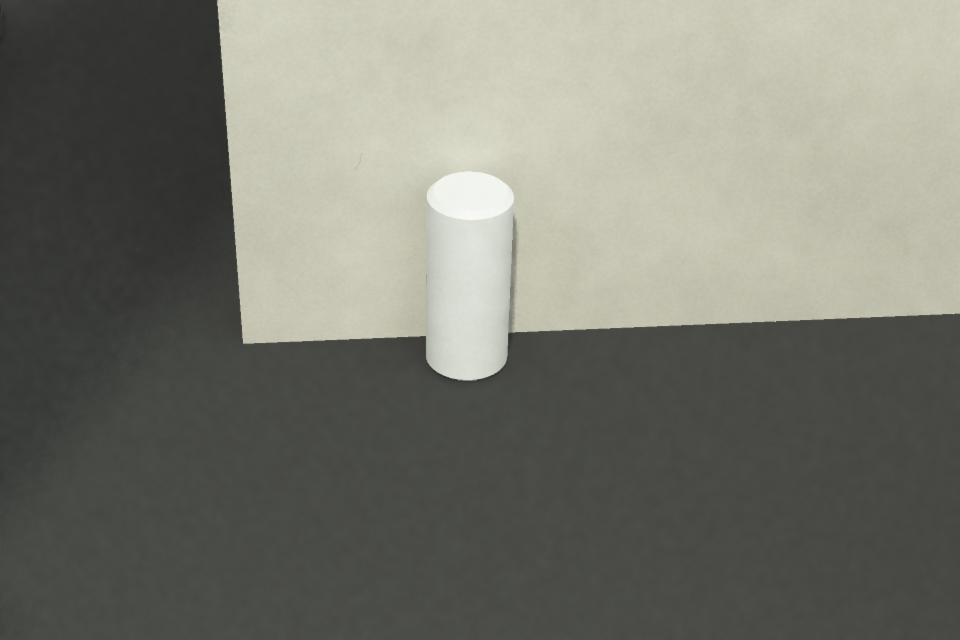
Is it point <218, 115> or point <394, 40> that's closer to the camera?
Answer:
point <394, 40>
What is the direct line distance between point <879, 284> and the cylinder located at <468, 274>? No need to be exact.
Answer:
10 centimetres
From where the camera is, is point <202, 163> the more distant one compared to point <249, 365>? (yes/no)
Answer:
yes
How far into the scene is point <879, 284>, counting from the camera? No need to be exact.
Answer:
38 centimetres
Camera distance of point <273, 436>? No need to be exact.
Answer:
34 centimetres
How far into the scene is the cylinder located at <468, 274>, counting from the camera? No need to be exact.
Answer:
34 centimetres
